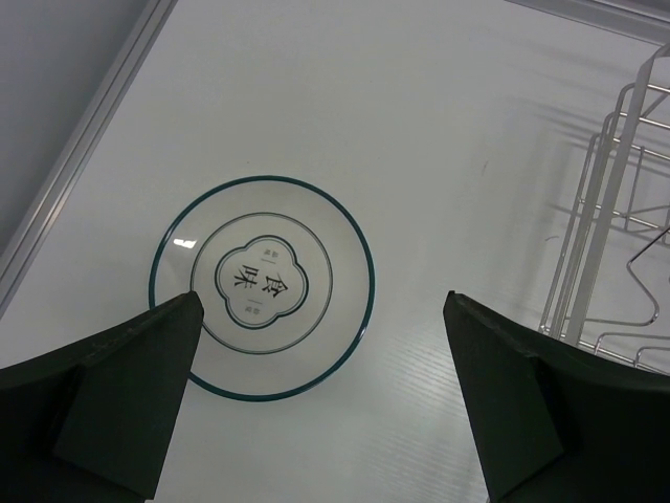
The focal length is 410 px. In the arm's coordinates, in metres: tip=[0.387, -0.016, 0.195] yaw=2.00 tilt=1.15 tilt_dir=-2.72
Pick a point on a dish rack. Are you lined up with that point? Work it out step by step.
Dish rack: at (620, 210)
Spot straight below the gripper: (329, 339)
Error right in the picture ≈ 0.254 m
Error up in the picture ≈ 0.106 m
Picture right, in the arm's axes = (cos(yaw), sin(yaw)) = (cos(2.00), sin(2.00)) = (-0.416, 0.909)
Picture up, in the arm's axes = (-sin(yaw), cos(yaw)) = (-0.909, -0.416)
Move = error right · picture right + error up · picture up = 0.254 · (-0.416, 0.909) + 0.106 · (-0.909, -0.416) = (-0.202, 0.187) m
Target = tip + move = (0.387, -0.016) + (-0.202, 0.187) = (0.185, 0.171) m
Length of the move = √((-0.202)² + 0.187²) = 0.275 m
Lined up (within 0.02 m)? 0.275 ≥ 0.02, so no
